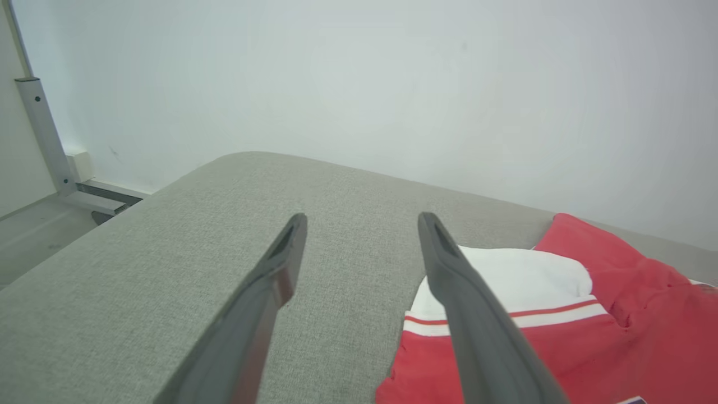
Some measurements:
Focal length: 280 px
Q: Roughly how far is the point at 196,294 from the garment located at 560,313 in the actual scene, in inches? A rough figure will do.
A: 12
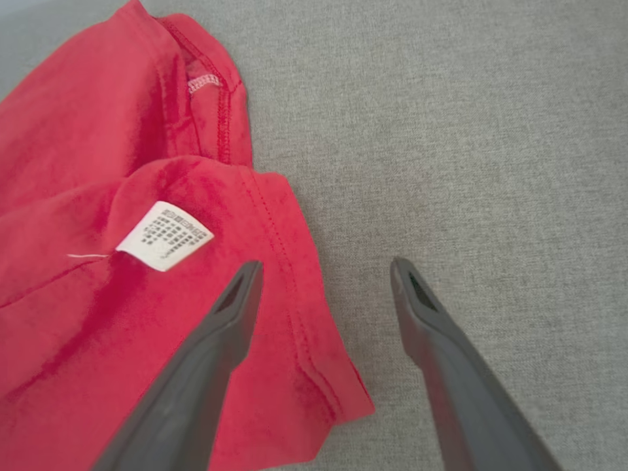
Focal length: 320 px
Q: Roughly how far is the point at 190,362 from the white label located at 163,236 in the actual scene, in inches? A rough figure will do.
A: 3
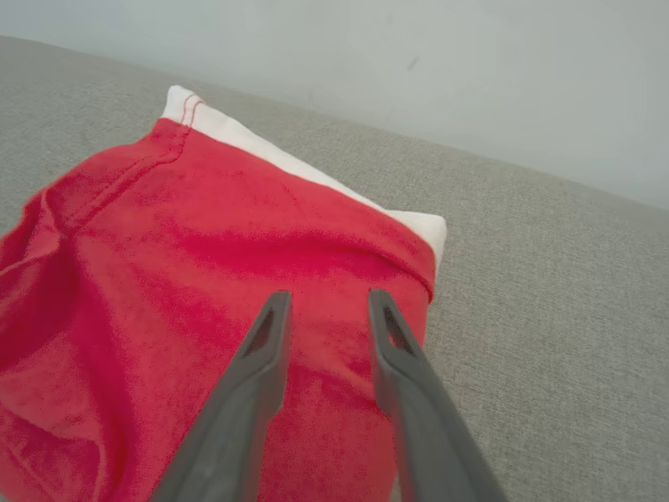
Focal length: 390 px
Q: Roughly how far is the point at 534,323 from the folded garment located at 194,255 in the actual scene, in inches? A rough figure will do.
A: 7
